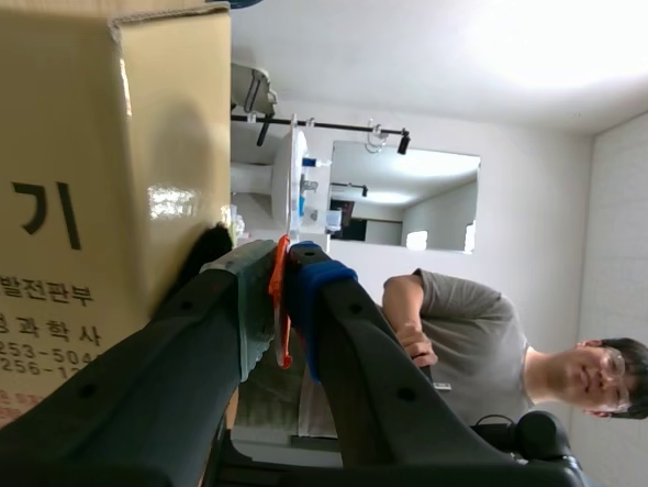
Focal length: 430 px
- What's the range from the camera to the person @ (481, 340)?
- It's 992 mm away.
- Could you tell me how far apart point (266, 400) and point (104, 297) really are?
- It's about 1001 mm.
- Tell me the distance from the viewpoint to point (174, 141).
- Approximately 132 mm.
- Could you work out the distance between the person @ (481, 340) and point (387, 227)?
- Best guess: 1840 mm.
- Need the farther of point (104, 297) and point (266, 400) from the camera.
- Point (266, 400) is further away.
